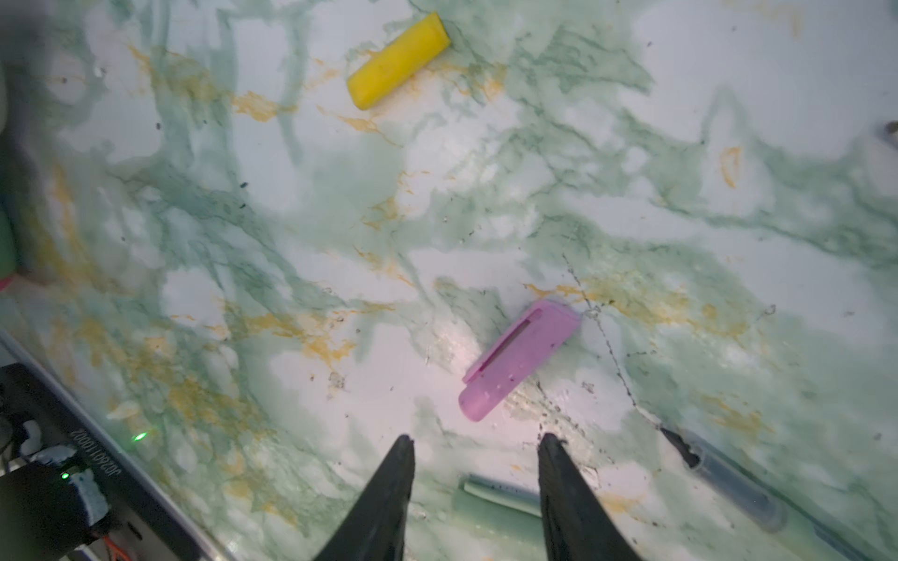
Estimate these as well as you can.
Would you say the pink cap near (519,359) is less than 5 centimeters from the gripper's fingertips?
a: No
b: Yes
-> b
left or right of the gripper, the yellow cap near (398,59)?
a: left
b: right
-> a
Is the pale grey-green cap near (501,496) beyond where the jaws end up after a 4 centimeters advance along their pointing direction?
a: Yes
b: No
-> b
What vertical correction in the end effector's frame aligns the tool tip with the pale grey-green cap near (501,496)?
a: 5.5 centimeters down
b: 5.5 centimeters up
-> a
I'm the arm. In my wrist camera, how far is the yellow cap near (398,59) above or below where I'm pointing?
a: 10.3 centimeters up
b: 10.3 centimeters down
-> a
